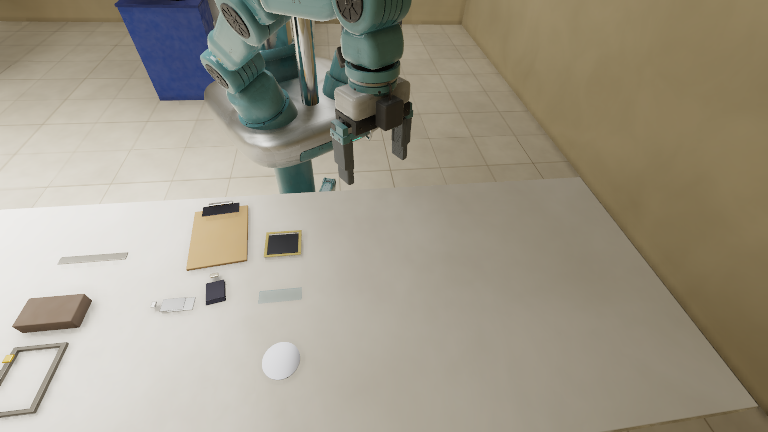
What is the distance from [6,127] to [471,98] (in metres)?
3.352

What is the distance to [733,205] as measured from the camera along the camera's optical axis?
141.2 centimetres

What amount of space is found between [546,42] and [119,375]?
2991 mm

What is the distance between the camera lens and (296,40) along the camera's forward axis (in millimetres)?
898

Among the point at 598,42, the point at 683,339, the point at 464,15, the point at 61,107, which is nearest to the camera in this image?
the point at 683,339

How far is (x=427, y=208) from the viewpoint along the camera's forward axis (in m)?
0.947

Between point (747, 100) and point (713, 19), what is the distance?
1.267 feet

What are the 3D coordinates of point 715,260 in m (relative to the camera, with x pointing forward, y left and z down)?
(1.494, -1.437, 0.193)

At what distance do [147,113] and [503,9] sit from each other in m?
3.081

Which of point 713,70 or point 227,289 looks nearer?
point 227,289

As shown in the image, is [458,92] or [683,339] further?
[458,92]

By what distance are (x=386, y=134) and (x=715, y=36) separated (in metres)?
1.732

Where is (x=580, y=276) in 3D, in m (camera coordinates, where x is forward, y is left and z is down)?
(0.821, -0.468, 0.144)

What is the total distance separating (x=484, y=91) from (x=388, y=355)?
2844 mm

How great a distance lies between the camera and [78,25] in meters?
3.498

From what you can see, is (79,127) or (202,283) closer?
(202,283)

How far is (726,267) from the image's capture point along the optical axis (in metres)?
1.453

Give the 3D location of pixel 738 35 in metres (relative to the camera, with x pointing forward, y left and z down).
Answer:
(1.356, -1.395, -0.710)

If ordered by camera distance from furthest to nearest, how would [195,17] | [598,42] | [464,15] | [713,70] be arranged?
[464,15] > [195,17] > [598,42] > [713,70]

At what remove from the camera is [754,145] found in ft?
4.357

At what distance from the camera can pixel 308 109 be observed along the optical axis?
40.01 inches

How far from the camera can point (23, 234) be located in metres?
0.817

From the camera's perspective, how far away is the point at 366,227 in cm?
88.9
